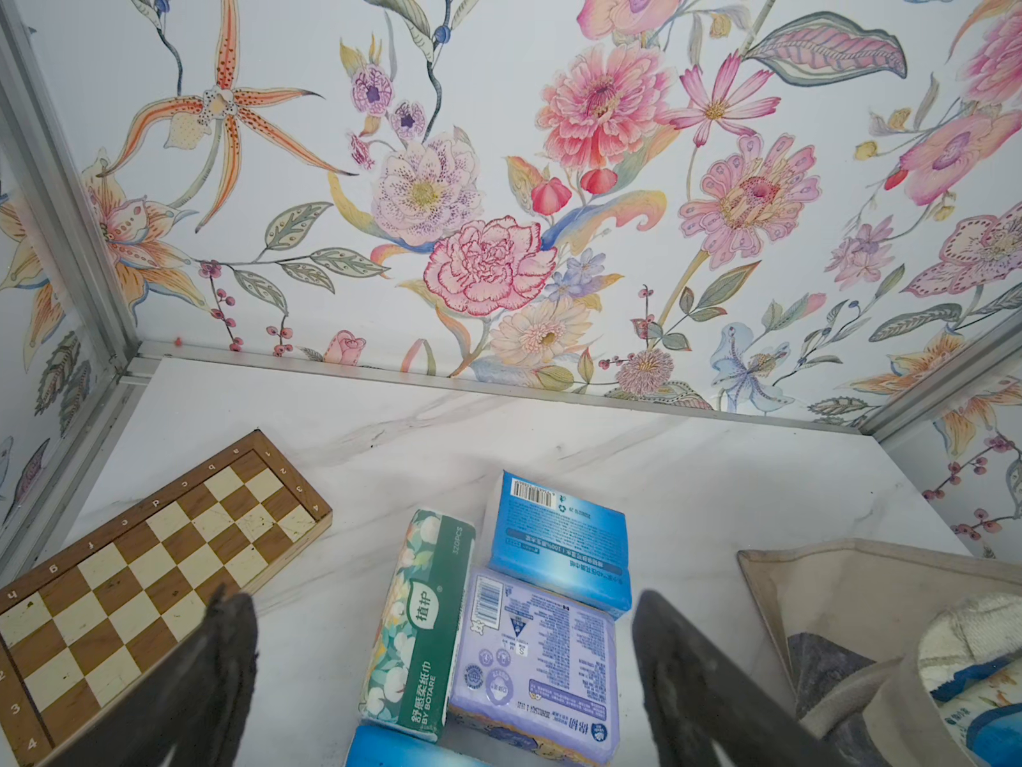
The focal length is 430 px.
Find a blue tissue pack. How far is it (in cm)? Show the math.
Location: (561, 539)
Opposite edges: (496, 521), (628, 569)
Size in pixels = √((628 - 496)² + (569 - 521)²) = 140 px
Real size ≈ 12.8 cm
Distance from the camera = focal length × real size / size in pixels = 430 × 12.8 / 140 = 39.3 cm
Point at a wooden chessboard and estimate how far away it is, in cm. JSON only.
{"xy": [76, 629], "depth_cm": 31.1}
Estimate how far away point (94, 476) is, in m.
0.41
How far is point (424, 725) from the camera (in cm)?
26.7
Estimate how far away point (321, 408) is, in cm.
52.3
